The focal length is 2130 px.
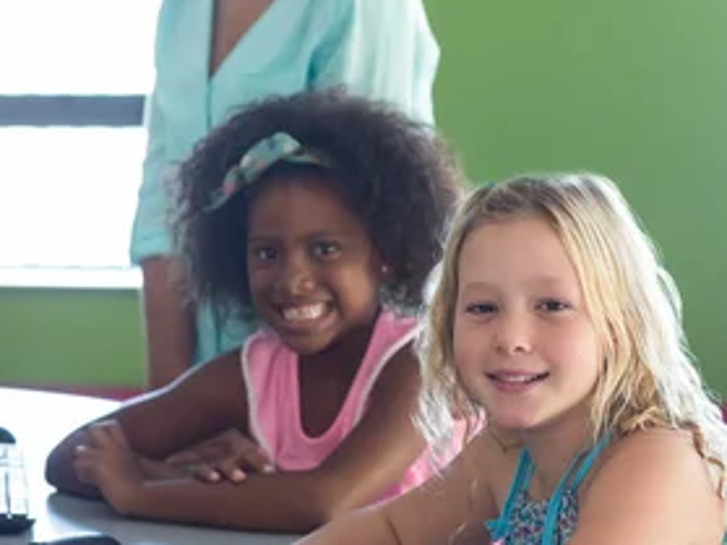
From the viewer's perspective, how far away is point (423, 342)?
1880 mm

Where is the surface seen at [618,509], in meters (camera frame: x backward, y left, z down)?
(-1.60, -0.19, 0.18)

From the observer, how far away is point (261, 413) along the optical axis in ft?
7.55

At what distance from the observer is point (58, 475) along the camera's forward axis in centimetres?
217

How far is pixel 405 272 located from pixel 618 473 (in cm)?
67

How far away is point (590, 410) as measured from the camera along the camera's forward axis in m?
1.73

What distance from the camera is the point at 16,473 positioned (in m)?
2.17

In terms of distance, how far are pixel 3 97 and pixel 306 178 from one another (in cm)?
211

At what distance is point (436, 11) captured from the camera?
12.6ft

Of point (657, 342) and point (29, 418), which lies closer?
point (657, 342)

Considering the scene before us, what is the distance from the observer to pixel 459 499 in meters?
1.87

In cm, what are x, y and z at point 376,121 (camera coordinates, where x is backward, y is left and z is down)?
(-232, -1, -16)

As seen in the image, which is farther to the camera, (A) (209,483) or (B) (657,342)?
(A) (209,483)

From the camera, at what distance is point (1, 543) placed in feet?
6.36

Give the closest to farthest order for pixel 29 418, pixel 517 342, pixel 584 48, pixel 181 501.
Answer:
pixel 517 342 < pixel 181 501 < pixel 29 418 < pixel 584 48

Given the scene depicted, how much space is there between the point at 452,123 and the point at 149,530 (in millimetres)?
1949

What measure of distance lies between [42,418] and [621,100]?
1571 mm

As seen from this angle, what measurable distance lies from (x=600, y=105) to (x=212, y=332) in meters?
1.28

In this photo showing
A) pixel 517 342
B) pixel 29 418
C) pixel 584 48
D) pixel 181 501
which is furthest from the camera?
pixel 584 48

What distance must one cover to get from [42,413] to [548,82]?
1.50 meters

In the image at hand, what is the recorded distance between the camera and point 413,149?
2.31 m

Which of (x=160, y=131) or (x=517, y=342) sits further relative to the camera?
(x=160, y=131)

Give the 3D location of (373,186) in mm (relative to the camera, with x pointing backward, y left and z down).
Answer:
(-2253, -11, -91)
